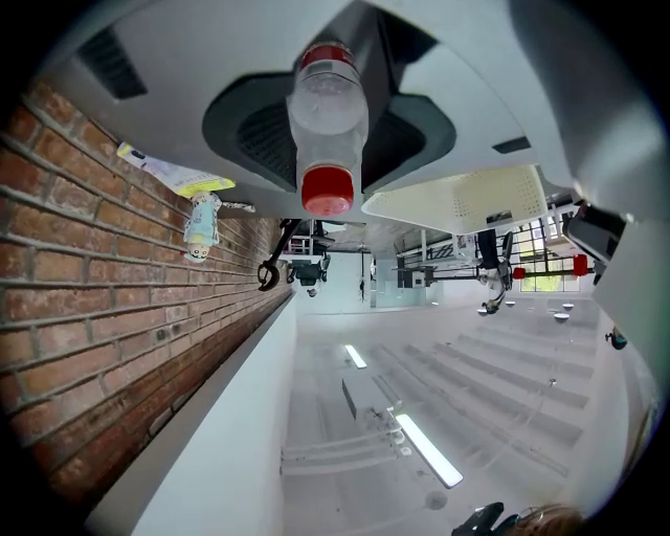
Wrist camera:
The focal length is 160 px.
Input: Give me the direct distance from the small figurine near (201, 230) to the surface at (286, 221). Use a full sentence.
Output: Taking depth into account, the small figurine near (201, 230) and the surface at (286, 221) are 0.7 m apart.
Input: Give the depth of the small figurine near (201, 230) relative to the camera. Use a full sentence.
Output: The small figurine near (201, 230) is at a depth of 0.4 m.
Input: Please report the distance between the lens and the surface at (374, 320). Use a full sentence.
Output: Seen from the camera, the surface at (374, 320) lies at a depth of 5.2 m.
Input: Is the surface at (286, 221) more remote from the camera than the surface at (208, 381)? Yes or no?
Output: Yes
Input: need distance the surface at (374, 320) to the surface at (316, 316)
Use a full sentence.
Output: The surface at (374, 320) and the surface at (316, 316) are 2.0 m apart.
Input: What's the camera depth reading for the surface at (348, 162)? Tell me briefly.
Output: The depth of the surface at (348, 162) is 0.1 m.
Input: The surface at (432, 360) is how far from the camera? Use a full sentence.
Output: From the viewpoint of this photo, the surface at (432, 360) is 3.9 m away.
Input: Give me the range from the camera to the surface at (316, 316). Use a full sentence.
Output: In this image, the depth of the surface at (316, 316) is roughly 4.9 m.
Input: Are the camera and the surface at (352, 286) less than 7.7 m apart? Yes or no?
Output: Yes
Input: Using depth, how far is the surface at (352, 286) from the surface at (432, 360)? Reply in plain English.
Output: Straight-line distance, the surface at (352, 286) to the surface at (432, 360): 3.5 m.
